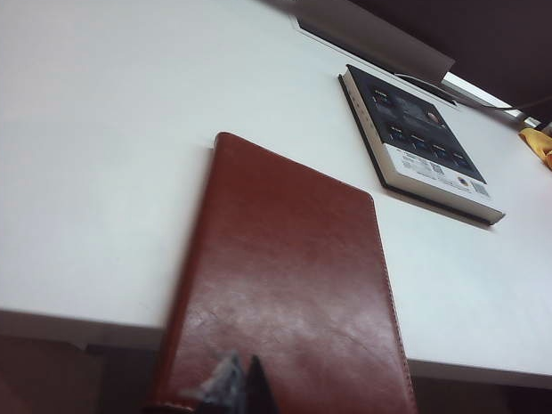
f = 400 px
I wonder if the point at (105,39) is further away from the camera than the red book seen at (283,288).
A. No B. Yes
B.
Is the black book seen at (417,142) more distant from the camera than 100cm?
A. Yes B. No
B.
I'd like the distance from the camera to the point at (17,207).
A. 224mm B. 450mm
A.
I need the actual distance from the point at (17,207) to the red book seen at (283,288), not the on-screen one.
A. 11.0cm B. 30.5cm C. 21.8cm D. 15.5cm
D.
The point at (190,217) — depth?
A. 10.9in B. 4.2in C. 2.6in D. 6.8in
A.
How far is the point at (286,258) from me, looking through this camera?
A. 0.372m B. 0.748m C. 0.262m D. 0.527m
C.
